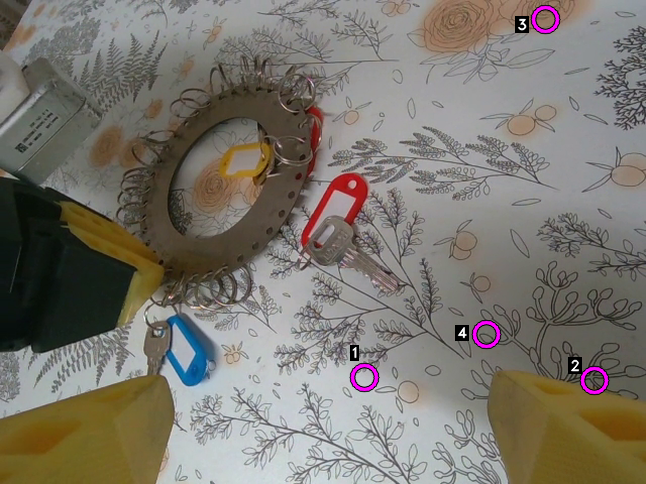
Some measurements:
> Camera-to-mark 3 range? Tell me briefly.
7.5 inches from the camera.
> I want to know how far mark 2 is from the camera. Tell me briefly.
Around 5.5 inches.
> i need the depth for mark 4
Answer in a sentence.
That's 6.3 inches.
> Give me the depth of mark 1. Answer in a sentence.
I'd say 6.9 inches.
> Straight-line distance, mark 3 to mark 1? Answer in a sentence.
It comes to 7.6 inches.
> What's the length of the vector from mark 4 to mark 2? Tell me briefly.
Somewhere around 1.5 inches.
